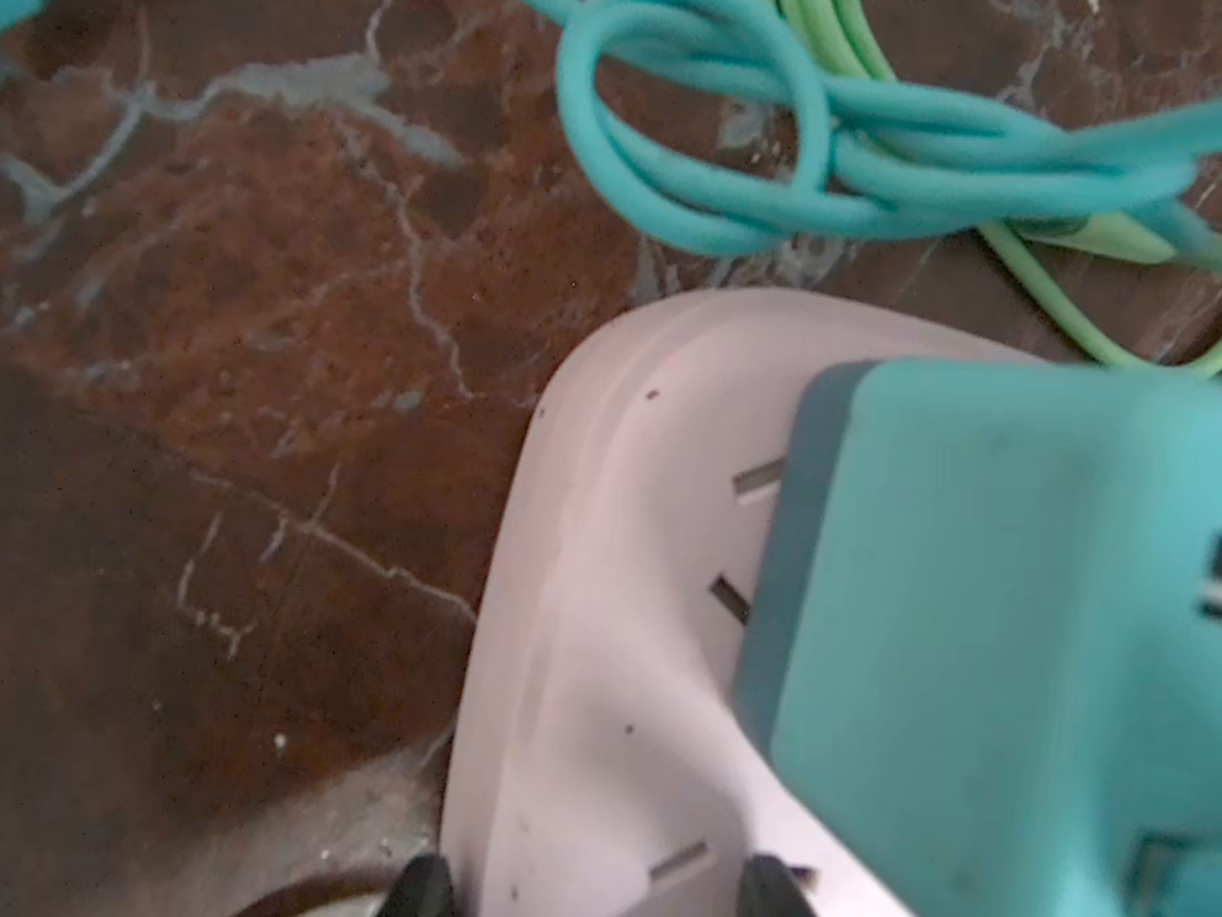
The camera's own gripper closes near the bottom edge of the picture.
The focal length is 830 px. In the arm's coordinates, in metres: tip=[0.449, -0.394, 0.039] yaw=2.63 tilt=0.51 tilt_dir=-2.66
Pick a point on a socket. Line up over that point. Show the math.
Socket: at (615, 794)
Where the gripper would land: (589, 913)
Error right in the picture: about 0.001 m
Error up in the picture: about 0.014 m
Picture right, in the arm's axes = (cos(yaw), sin(yaw)) = (cos(2.63), sin(2.63)) = (-0.872, 0.490)
Picture up, in the arm's axes = (-sin(yaw), cos(yaw)) = (-0.490, -0.872)
Move = error right * picture right + error up * picture up = 0.001 * (-0.872, 0.490) + 0.014 * (-0.490, -0.872) = (-0.008, -0.012) m
New position = tip + move = (0.449, -0.394) + (-0.008, -0.012) = (0.441, -0.406) m
Distance to move = sqrt((-0.008)^2 + (-0.012)^2) = 0.014 m
Lined up to begin with (within 0.02 m)? 0.014 < 0.02, so yes
